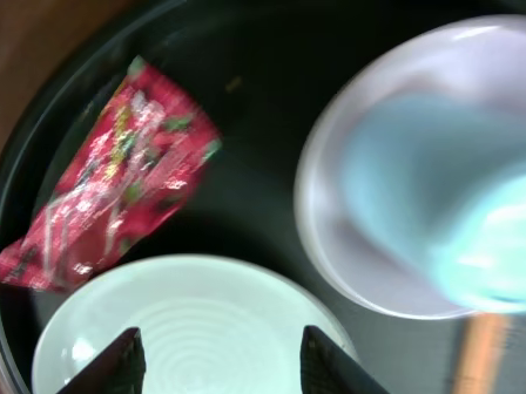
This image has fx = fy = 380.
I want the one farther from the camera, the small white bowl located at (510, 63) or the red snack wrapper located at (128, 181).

My answer is the red snack wrapper.

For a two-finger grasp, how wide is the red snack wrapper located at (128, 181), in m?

I'd put it at 0.051 metres.

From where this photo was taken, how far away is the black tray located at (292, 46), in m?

I'd estimate 0.178 metres.

